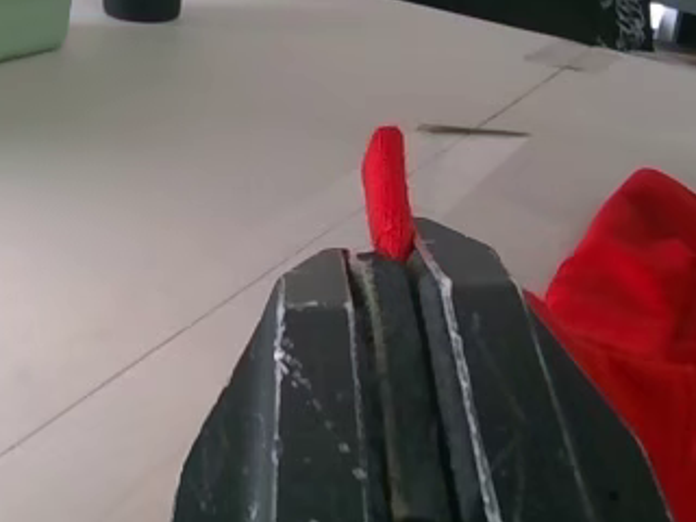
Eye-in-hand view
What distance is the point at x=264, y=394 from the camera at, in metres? 0.066
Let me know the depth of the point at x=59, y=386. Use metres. 0.243
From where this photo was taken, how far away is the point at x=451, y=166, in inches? 16.7
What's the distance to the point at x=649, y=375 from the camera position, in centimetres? 24.5
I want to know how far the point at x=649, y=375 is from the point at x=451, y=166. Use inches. 7.8
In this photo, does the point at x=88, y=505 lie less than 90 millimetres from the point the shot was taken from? no
